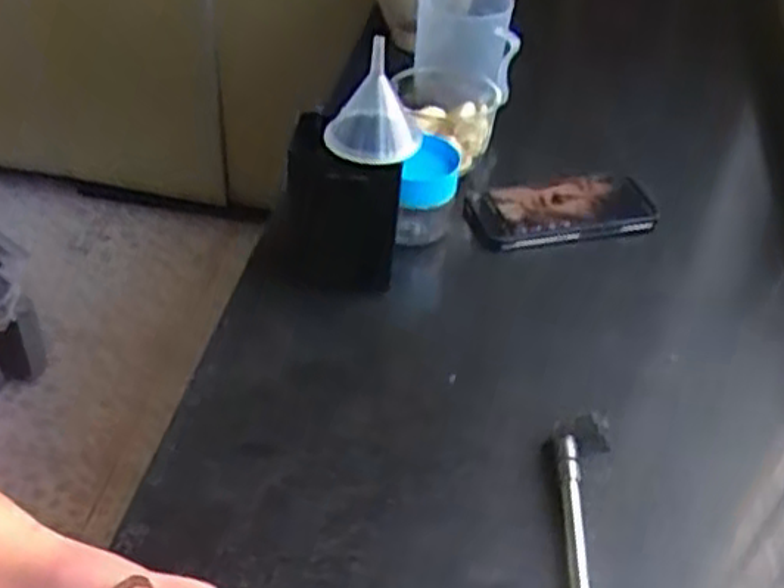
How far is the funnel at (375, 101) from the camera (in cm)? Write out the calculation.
Opposite edges: (376, 34), (376, 166)
Real size ~ 9.7 cm
Size in pixels = 166 - 34 = 132 px
Focal length ~ 900 px
Distance from the camera = focal length * real size / size in pixels = 900 * 9.7 / 132 = 66.1 cm
